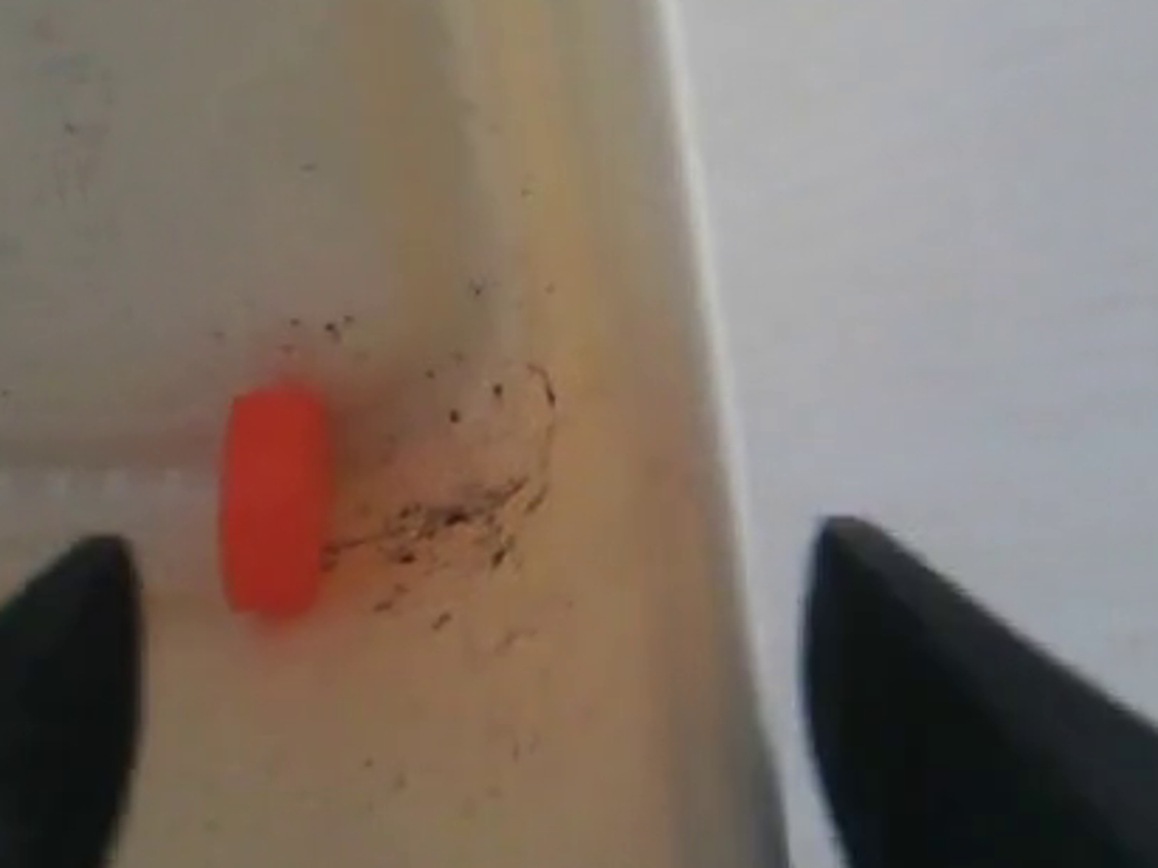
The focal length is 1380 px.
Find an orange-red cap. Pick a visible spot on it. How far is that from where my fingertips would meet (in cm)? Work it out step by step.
Where the fingertips would meet: at (466, 625), depth ≈ 12.0 cm
Orange-red cap: at (277, 497), depth ≈ 22.2 cm
Ahead = object depth − fingertip depth = 22.2 − 12.0 = 10.2 cm
Right of the fingertips ≈ -3.1 cm
Down from the fingertips ≈ 0.7 cm
Straight-line distance = √(ahead² + right² + down²) = √(10.2² + (-3.1)² + 0.7²) = 10.7 cm
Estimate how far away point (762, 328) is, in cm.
21.9
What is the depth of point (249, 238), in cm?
21.8
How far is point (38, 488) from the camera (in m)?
0.23
